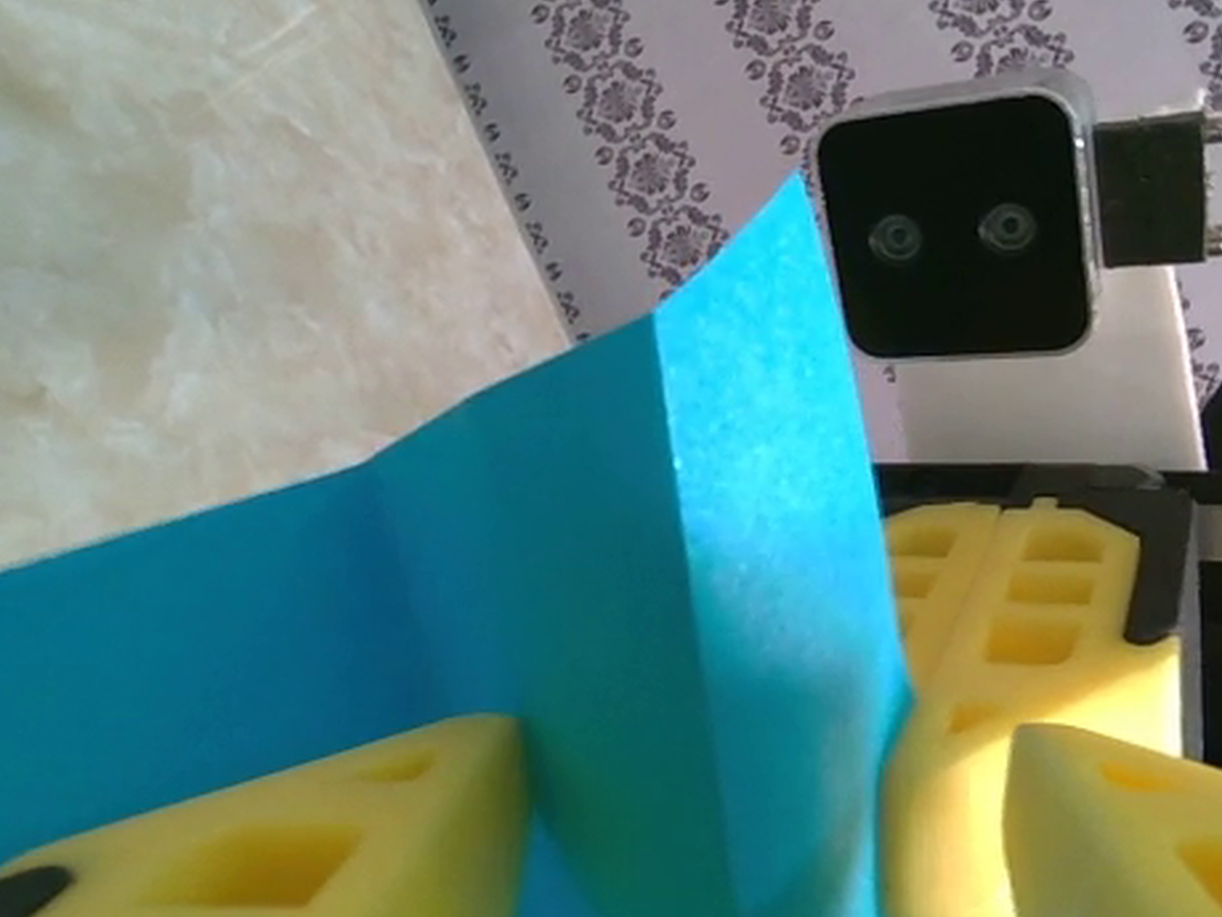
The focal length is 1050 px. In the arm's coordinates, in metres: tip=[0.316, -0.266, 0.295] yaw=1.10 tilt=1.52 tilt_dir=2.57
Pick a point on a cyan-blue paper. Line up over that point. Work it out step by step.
Cyan-blue paper: at (622, 551)
Going straight down, the gripper lands at: (770, 768)
Offset right in the image ≈ -0.030 m
Offset up in the image ≈ -0.002 m
Image right, in the arm's axes = (cos(yaw), sin(yaw)) = (cos(1.10), sin(1.10)) = (0.454, 0.891)
Image up, in the arm's axes = (-sin(yaw), cos(yaw)) = (-0.891, 0.454)
Move = offset right * image right + offset up * image up = -0.030 * (0.454, 0.891) + (-0.002) * (-0.891, 0.454) = (-0.012, -0.028) m
Goal = tip + move = (0.316, -0.266) + (-0.012, -0.028) = (0.304, -0.294) m
Length of the move = sqrt((-0.012)^2 + (-0.028)^2) = 0.030 m
Lined up before moving (within 0.02 m)? 0.030 >= 0.02, so no
